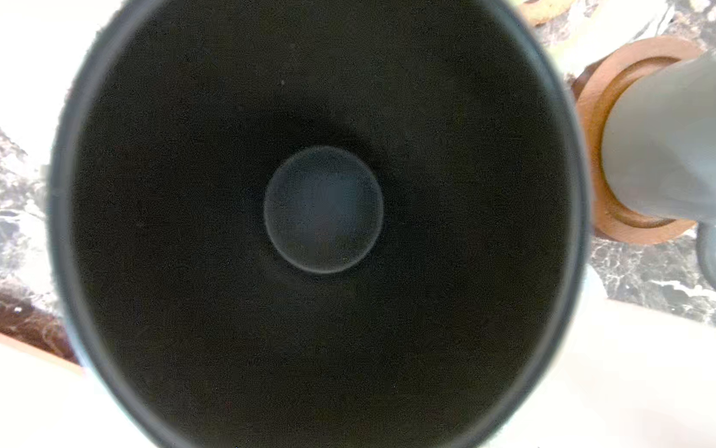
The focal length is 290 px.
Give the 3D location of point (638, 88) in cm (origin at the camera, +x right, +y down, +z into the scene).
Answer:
(14.7, -6.7, 16.1)

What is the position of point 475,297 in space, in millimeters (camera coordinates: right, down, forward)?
(29, 17, 74)

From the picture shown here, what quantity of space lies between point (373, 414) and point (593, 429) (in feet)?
0.735

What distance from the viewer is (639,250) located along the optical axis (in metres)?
0.194

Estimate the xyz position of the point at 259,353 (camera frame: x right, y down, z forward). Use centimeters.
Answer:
(-2.6, 3.2, 7.6)

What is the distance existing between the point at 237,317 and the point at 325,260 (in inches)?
2.39

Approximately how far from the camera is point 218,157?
80 millimetres

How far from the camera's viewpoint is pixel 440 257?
0.301ft

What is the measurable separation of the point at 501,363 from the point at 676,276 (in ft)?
0.746

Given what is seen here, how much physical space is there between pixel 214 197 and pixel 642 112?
20.1cm

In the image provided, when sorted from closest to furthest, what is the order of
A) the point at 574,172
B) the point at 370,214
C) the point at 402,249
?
1. the point at 574,172
2. the point at 402,249
3. the point at 370,214

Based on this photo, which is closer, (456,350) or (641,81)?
(456,350)

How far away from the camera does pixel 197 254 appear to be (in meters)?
0.076

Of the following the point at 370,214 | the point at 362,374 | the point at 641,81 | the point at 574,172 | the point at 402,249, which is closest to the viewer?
the point at 574,172

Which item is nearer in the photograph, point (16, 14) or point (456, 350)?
point (456, 350)

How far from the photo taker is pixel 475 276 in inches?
2.98

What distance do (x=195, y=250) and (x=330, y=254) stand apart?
0.069 meters

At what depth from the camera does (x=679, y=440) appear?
21.5 cm

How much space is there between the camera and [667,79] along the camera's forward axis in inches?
5.84

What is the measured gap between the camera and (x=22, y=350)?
13.2 centimetres

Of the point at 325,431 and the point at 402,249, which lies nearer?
the point at 325,431

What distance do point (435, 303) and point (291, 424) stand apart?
0.047 meters

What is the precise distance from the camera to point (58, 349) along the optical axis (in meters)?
0.142
